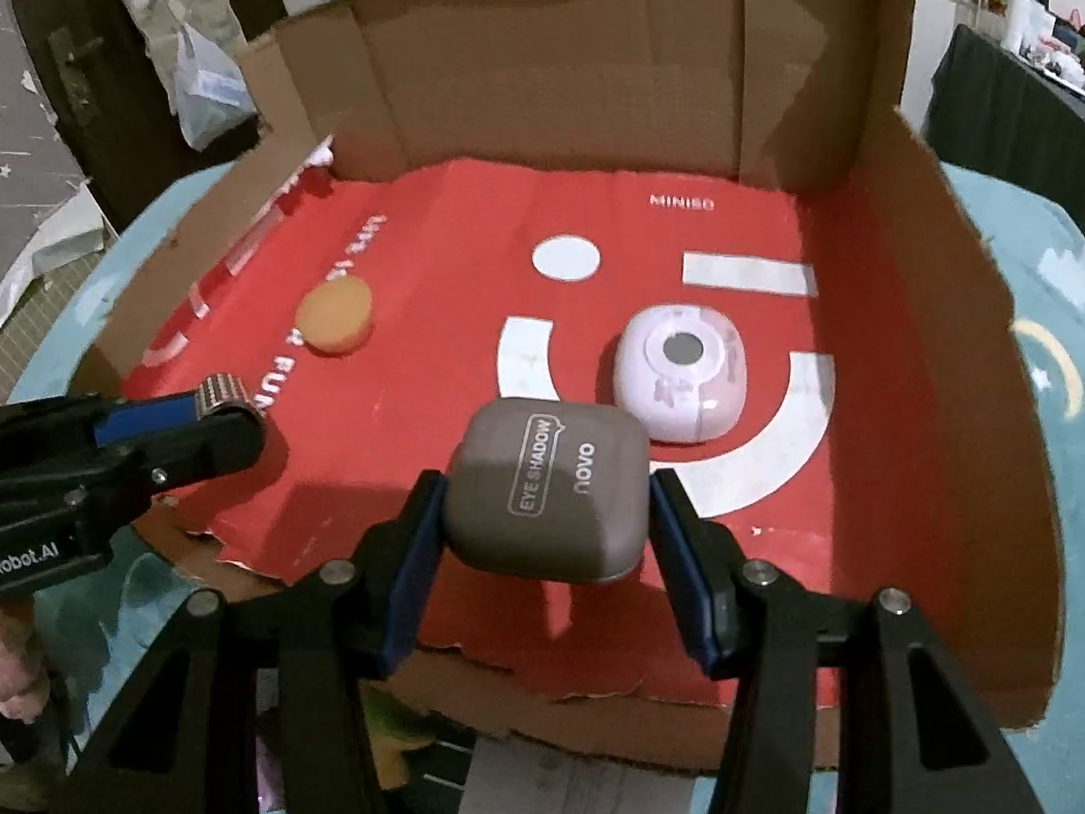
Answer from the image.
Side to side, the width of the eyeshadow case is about 0.047 metres.
